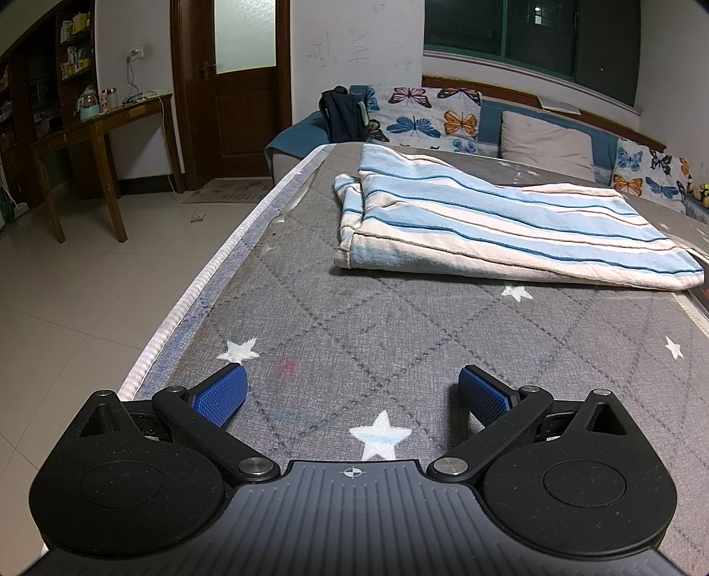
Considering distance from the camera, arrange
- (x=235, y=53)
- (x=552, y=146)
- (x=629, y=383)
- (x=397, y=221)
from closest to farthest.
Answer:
1. (x=629, y=383)
2. (x=397, y=221)
3. (x=552, y=146)
4. (x=235, y=53)

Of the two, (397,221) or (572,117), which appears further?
(572,117)

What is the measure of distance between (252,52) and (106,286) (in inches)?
69.23

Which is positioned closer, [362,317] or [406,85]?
[362,317]

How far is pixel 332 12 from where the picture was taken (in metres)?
1.390

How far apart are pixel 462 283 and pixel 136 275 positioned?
1.587 meters

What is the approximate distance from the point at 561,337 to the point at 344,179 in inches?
10.16

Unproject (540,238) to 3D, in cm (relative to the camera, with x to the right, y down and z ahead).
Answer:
(17.1, -5.1, 26.8)

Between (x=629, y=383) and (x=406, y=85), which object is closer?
(x=629, y=383)

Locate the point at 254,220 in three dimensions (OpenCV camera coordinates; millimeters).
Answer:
(-93, -69, 296)

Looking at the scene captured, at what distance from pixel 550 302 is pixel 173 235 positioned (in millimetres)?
1874

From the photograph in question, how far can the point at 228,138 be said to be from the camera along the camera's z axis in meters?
2.143

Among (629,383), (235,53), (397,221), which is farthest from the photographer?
(235,53)

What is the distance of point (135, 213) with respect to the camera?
1.919 metres

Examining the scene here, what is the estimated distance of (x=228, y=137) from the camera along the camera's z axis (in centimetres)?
213.9

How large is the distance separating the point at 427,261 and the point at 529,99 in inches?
82.10

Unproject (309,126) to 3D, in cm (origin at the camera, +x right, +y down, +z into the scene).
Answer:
(-18.4, -69.3, 125.2)

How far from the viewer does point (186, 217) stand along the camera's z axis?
1.813 m

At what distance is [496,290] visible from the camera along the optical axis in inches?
8.51

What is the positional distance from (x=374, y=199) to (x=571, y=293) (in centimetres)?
17.5

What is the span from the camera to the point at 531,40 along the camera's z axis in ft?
5.677

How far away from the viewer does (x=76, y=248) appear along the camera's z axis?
157.8cm

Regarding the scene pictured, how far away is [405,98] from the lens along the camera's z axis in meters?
1.473
